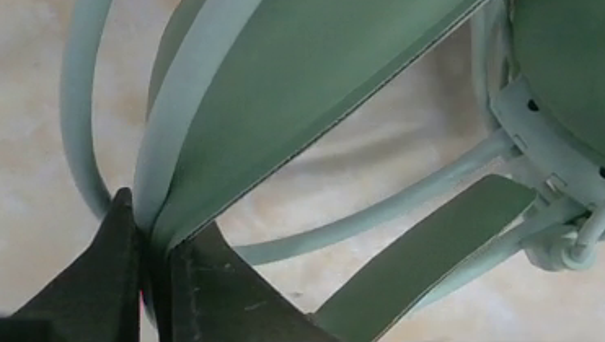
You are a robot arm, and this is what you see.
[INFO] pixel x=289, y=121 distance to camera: 118 mm.
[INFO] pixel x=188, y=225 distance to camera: 116 mm.
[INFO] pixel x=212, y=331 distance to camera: 81 mm.
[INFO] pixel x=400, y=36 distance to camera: 118 mm.
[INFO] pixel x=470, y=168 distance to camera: 258 mm.
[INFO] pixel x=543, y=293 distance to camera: 292 mm.
